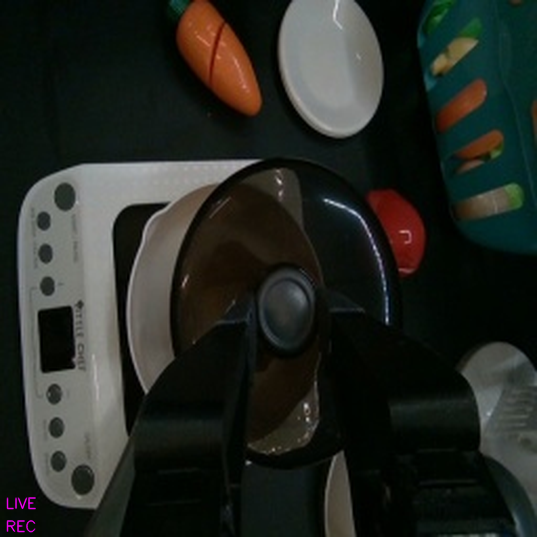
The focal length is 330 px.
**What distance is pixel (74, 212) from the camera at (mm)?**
About 217 mm

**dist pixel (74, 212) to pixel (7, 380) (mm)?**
About 89 mm

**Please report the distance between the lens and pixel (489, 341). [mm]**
About 329 mm

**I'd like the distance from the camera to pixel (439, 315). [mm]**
About 312 mm

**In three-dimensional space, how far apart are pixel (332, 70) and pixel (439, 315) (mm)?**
About 197 mm

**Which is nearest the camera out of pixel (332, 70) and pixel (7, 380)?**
Pixel (7, 380)

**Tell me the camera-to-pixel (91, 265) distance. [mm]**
About 217 mm

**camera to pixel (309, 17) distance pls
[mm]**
About 278 mm

